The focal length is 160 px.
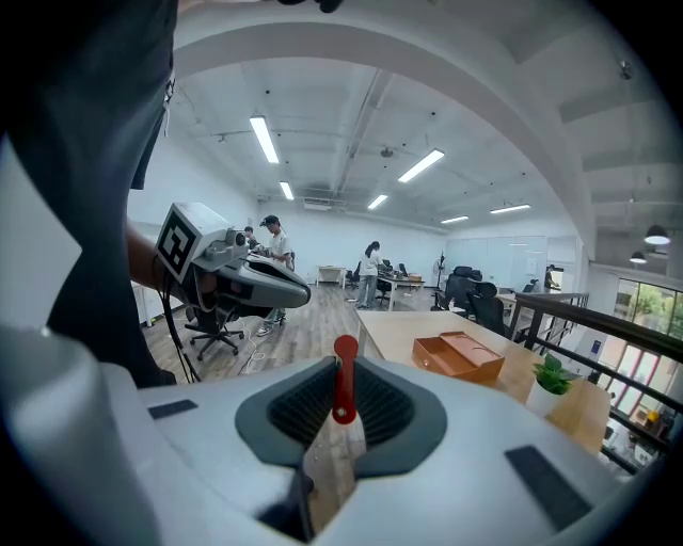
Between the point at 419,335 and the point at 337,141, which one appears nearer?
the point at 419,335

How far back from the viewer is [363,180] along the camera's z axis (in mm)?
4510

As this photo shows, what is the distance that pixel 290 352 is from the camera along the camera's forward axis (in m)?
1.76

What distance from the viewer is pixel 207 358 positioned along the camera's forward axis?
132.6 centimetres

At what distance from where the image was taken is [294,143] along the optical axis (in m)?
2.78

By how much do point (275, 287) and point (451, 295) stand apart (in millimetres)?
3006

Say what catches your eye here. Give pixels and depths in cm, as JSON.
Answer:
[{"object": "box", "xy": [458, 356], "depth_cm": 49.4}]

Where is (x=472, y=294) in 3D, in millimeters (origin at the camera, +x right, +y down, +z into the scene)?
(1384, 191, 1431)

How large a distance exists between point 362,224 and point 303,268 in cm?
274.7

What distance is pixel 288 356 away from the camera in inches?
65.71

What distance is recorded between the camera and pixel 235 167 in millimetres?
3212

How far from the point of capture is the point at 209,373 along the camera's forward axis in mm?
1142

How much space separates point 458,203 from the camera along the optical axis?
4927 mm

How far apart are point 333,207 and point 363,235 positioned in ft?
4.95

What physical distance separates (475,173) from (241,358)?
6.02 metres

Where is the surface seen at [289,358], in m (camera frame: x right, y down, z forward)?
(-0.574, 0.911, 1.632)

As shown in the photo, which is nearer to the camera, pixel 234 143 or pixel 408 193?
pixel 234 143

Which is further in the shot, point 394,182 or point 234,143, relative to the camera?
point 394,182
